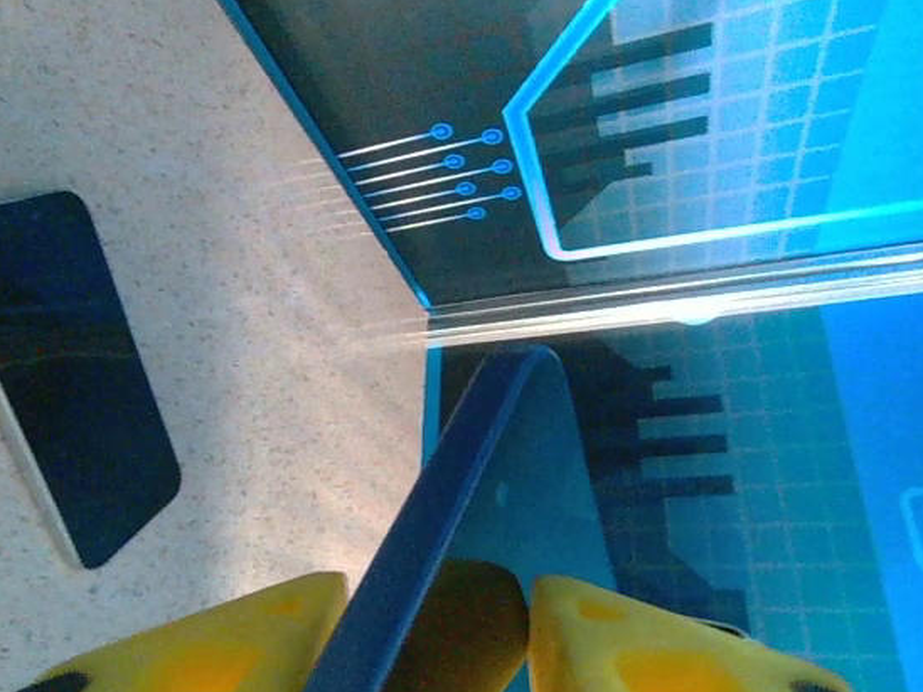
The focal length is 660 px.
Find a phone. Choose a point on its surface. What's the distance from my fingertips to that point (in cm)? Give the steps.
Where the fingertips would meet: at (436, 612), depth ≈ 9.3 cm
Phone: at (32, 297), depth ≈ 24.6 cm
Forward = object depth - fingertip depth = 24.6 - 9.3 = 15.3 cm
Right of the fingertips ≈ -15.1 cm
Down from the fingertips ≈ -6.2 cm
Straight-line distance = sqrt(forward^2 + right^2 + down^2) = sqrt(15.3^2 + (-15.1)^2 + (-6.2)^2) = 22.4 cm
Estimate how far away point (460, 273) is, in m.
0.733
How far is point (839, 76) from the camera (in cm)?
48.5
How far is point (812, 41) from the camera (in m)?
0.461
